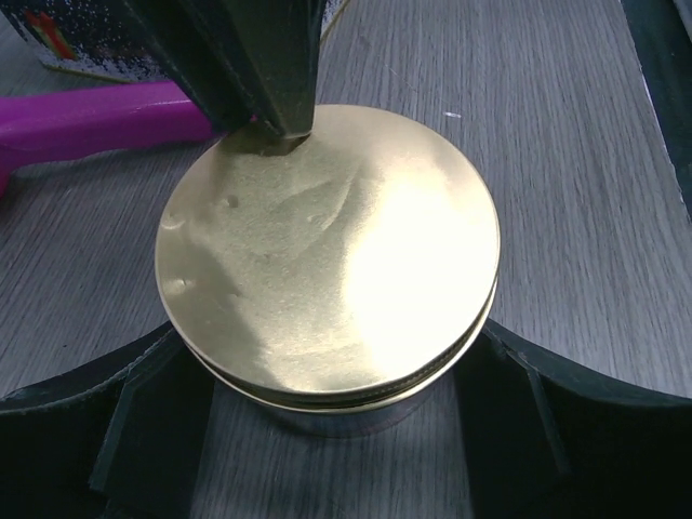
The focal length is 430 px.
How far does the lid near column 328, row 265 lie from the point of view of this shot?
Approximately 0.092 meters
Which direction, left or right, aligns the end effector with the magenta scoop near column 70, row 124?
Left
